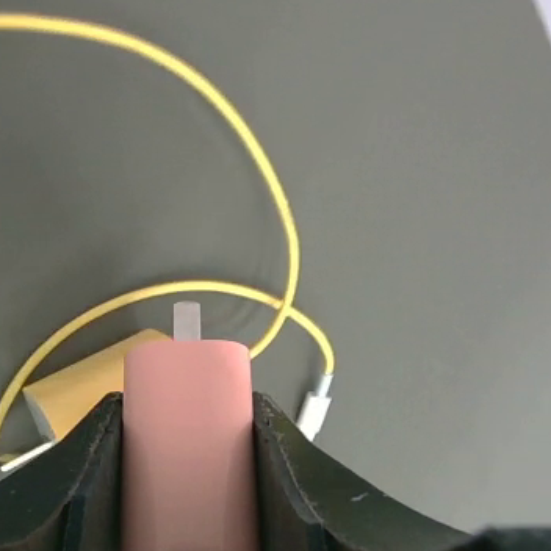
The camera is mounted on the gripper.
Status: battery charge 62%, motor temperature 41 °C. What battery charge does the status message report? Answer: 62%
Is the pink plug seen at (x=190, y=456) within a radius of 0.078 m around the gripper fingertips? Yes or no? Answer: Yes.
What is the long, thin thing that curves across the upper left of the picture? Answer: A yellow cable
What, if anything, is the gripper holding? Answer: It is holding a pink, rounded block with a flat metal prong or tip sticking out.
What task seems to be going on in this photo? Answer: The gripper seems to be picking up or moving a plug-like item on a grey surface.
